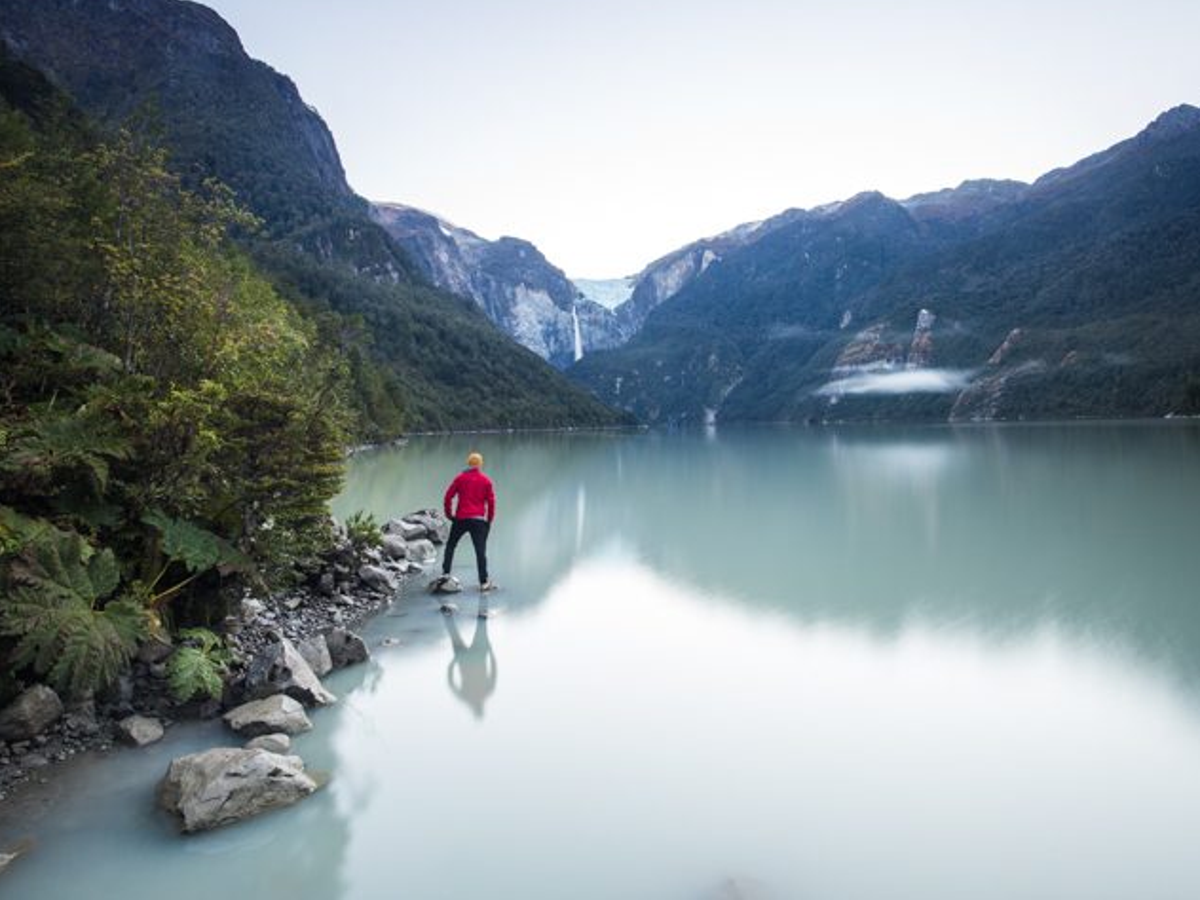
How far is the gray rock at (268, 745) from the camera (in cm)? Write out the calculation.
Edges: (245, 743), (290, 751)
Real size ~ 38.0 cm
Size in pixels = sqrt((290 - 245)**2 + (751 - 743)**2) = 46 px
Focal length ~ 760 px
Depth = focal length * real size / size in pixels = 760 * 38.0 / 46 = 627.8 cm
